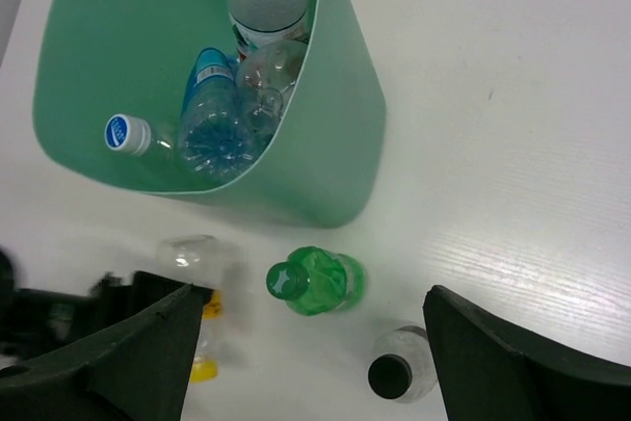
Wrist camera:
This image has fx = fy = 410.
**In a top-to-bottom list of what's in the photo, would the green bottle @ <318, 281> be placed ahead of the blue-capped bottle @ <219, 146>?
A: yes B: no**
B: no

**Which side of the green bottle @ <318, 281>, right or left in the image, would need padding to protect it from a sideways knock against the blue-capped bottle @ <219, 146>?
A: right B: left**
B: left

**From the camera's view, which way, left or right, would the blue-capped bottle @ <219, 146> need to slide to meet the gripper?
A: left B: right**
B: right

